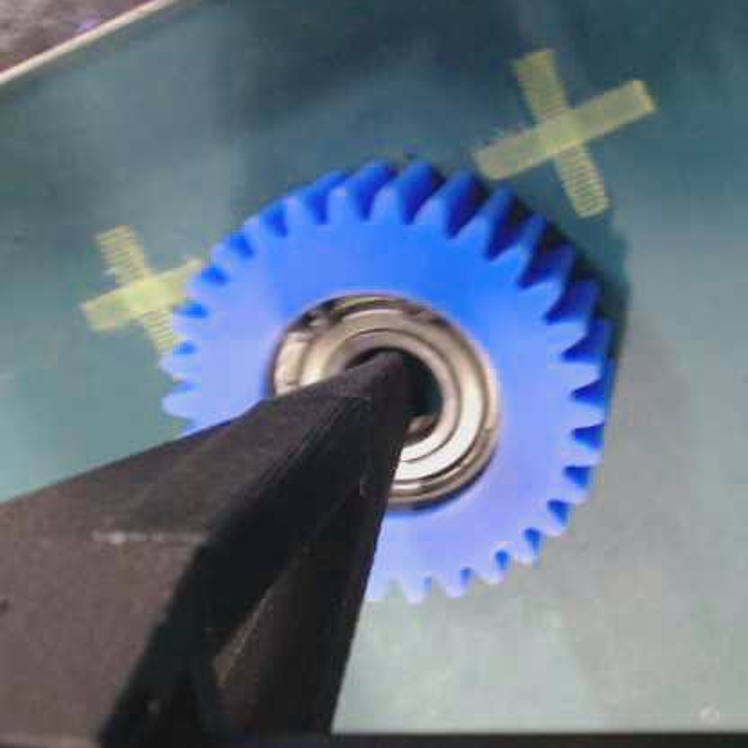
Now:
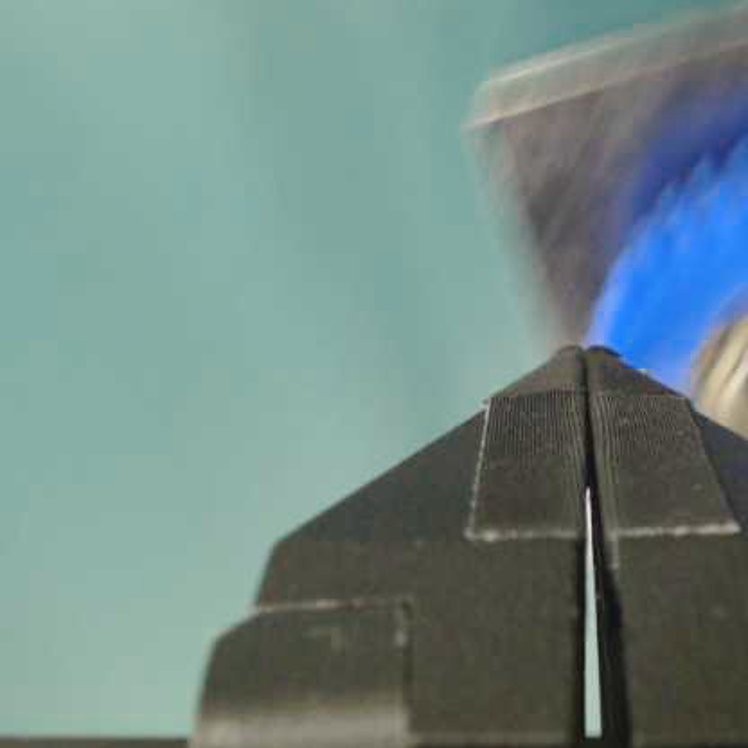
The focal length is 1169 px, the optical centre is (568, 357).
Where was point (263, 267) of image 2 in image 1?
out of view
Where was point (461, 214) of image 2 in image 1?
out of view
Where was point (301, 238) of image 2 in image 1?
out of view
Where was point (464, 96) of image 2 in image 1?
out of view
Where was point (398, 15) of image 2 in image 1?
out of view
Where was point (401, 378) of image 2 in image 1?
out of view
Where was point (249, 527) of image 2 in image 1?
out of view
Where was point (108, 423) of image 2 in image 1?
out of view
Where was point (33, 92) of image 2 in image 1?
out of view
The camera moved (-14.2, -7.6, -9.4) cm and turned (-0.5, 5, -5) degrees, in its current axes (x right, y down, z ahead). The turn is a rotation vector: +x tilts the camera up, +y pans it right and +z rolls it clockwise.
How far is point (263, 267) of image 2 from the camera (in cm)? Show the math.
Same point in image 1: out of view, so can't triangulate
Estimated depth ≈ 24.4 cm
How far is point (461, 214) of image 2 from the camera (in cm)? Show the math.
Same point in image 1: out of view, so can't triangulate
Estimated depth ≈ 23.7 cm
